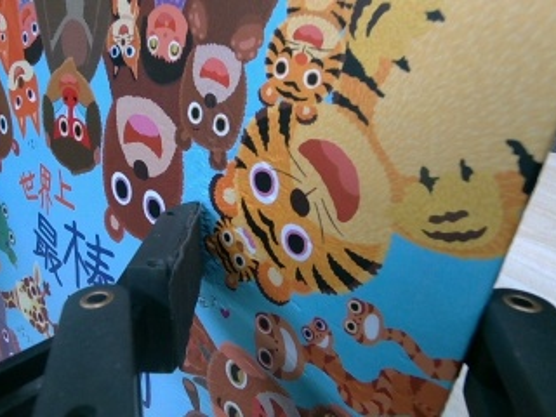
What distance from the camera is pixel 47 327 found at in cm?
18.7

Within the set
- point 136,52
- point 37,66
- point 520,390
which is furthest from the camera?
point 37,66

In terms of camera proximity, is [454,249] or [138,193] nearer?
[454,249]

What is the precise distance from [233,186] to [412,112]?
1.69 inches

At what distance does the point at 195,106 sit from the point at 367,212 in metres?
0.049

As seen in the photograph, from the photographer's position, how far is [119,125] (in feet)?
0.378

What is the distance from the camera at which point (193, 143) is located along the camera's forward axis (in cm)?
9.5

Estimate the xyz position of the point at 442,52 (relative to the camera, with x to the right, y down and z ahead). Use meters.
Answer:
(0.026, -0.025, 0.063)

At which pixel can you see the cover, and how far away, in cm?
(301, 174), 8.0 cm

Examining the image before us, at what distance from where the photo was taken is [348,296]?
7.9 cm

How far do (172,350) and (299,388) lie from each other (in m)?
0.034

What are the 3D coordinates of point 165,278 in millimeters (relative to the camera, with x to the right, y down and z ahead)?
(-21, 13, 70)

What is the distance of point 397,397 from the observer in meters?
0.077

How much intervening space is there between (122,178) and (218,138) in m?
0.048

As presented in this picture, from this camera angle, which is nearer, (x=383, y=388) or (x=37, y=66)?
(x=383, y=388)

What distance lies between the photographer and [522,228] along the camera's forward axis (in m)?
0.257

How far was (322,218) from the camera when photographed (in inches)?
3.12

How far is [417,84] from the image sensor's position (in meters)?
0.066
